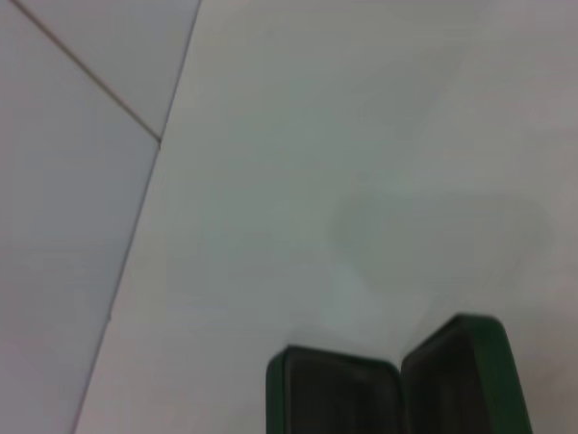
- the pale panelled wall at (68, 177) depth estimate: 14.1 inches
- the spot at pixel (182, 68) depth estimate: 18.8 inches
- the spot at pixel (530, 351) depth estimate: 10.3 inches
